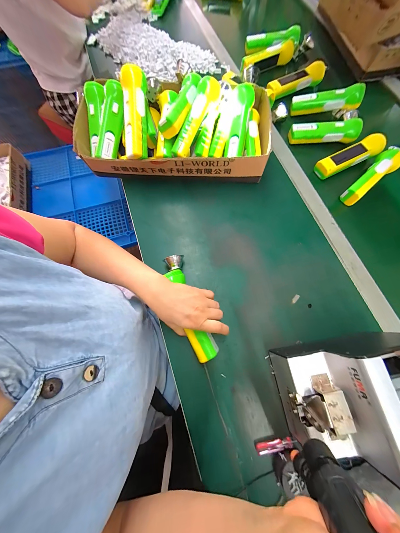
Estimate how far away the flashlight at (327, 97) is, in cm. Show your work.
Opposite edges: (290, 109), (364, 94)
Physical size ≈ 20.7 cm
Size in the image = sqrt((364 - 290)^2 + (109 - 94)^2) = 76 px
Focal length ≈ 180 px
Depth = focal length * physical size / size in the image = 180 * 20.7 / 76 = 49.0 cm
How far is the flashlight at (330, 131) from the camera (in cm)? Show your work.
Opposite edges: (287, 137), (362, 129)
Physical size ≈ 19.5 cm
Size in the image = sqrt((362 - 287)^2 + (137 - 129)^2) = 75 px
Depth = focal length * physical size / size in the image = 180 * 19.5 / 75 = 46.8 cm
